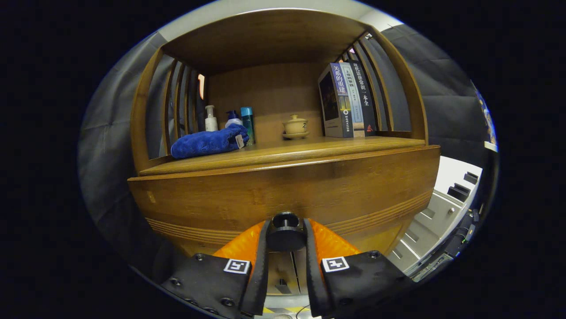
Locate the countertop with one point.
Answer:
(283, 150)

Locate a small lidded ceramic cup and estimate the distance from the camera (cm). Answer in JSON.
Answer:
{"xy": [295, 126], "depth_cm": 46.2}

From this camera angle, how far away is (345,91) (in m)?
0.325

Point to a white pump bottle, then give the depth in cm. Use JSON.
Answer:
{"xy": [211, 118], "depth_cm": 46.6}

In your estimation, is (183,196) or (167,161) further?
(167,161)

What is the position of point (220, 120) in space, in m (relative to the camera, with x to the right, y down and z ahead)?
(-0.274, -0.211, 0.531)

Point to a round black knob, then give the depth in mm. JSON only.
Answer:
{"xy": [285, 232], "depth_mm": 119}

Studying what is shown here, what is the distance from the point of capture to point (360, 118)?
0.345 m

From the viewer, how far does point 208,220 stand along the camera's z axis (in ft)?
0.520

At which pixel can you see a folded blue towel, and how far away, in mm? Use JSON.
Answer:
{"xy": [207, 141], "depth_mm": 287}

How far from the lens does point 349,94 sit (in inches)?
12.88

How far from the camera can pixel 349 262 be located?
0.062 m

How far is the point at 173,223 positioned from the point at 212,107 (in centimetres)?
48.4

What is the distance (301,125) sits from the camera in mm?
462

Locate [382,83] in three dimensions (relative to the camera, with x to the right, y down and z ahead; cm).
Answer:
(25.4, -24.7, 26.1)

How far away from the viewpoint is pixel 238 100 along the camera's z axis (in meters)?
0.518

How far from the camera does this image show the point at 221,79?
48.5 centimetres

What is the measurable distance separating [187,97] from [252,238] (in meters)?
0.508

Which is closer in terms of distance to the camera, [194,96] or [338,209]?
[338,209]

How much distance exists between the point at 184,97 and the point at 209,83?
22.1 cm

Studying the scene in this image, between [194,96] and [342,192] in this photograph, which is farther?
[194,96]

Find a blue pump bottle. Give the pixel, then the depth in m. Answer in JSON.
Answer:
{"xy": [233, 118], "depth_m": 0.477}
